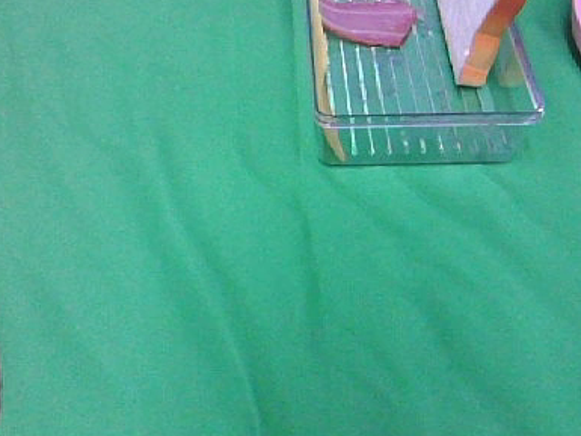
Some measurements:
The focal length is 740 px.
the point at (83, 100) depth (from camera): 48.3 cm
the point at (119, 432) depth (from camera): 36.1 cm
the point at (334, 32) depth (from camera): 52.2 cm
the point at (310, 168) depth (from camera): 45.5 cm
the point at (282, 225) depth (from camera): 43.0 cm
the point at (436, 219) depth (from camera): 43.6 cm
